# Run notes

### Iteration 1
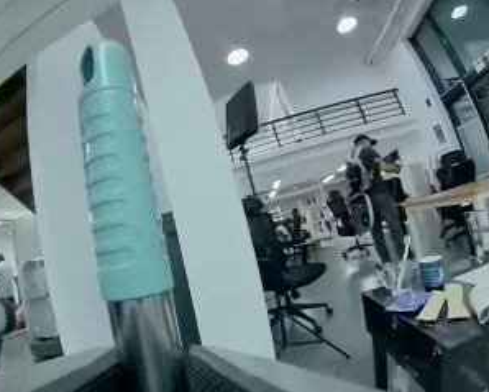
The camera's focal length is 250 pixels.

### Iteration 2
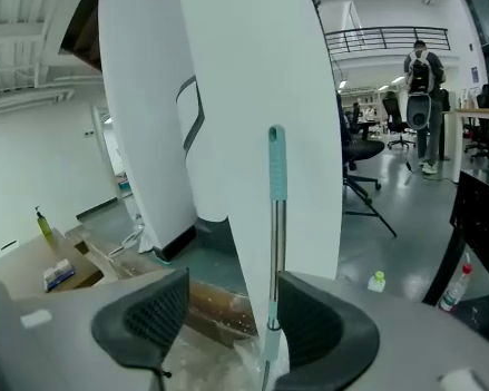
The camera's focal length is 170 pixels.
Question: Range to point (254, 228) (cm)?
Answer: 33 cm.

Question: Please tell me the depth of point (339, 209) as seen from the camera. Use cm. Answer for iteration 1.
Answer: 457 cm.

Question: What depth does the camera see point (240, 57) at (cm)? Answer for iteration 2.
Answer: 20 cm.

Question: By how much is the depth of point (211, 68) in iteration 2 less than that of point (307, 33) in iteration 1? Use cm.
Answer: 565 cm.

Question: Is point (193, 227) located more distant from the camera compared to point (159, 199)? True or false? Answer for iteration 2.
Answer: True.

